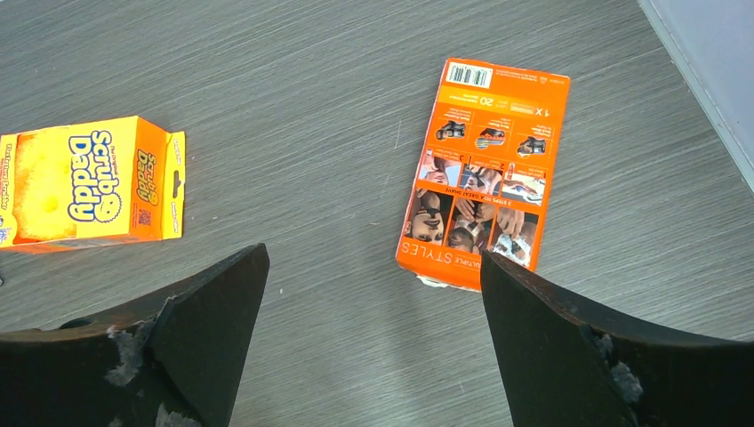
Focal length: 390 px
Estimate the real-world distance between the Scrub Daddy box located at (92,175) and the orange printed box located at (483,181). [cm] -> Approx. 32 cm.
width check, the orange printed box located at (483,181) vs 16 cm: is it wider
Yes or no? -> No.
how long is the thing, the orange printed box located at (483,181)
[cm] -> Approx. 18 cm.
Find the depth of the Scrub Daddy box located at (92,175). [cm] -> Approx. 32 cm.
